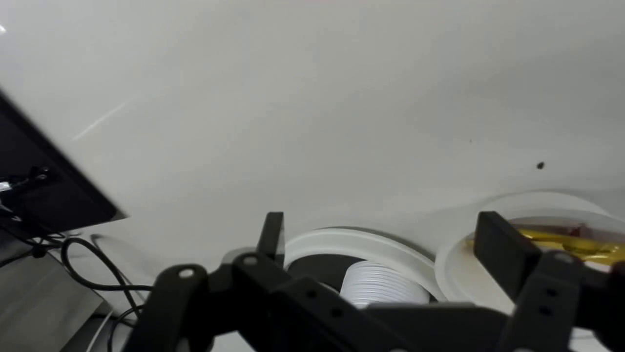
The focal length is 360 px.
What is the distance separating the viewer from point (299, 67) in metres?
0.284

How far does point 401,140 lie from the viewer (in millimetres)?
295

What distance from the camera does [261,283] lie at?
0.339 feet

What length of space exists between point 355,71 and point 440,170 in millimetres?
109

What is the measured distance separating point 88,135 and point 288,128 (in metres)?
0.279

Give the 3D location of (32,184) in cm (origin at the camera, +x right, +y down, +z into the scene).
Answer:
(-41.4, 1.0, 52.7)

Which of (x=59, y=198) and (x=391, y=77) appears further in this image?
(x=59, y=198)

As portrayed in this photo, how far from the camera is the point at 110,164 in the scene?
467 mm

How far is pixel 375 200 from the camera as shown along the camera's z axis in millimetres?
345

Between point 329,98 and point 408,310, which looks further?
point 329,98

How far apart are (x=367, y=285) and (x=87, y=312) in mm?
737

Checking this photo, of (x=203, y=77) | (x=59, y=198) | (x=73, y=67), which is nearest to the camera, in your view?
(x=203, y=77)

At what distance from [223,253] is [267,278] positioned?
1.402 feet

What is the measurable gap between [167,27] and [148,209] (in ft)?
0.956

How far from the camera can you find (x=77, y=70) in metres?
0.372

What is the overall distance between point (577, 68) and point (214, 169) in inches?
13.20

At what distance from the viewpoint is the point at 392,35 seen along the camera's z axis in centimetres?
24.5

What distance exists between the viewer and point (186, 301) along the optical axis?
0.096m

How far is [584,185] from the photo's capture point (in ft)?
0.870

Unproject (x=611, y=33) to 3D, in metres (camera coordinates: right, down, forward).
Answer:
(0.169, -0.082, 0.204)

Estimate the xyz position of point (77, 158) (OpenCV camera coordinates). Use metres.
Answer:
(-0.317, -0.026, 0.481)

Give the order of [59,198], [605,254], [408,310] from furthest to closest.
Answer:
1. [59,198]
2. [605,254]
3. [408,310]

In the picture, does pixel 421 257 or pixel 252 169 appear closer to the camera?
pixel 421 257
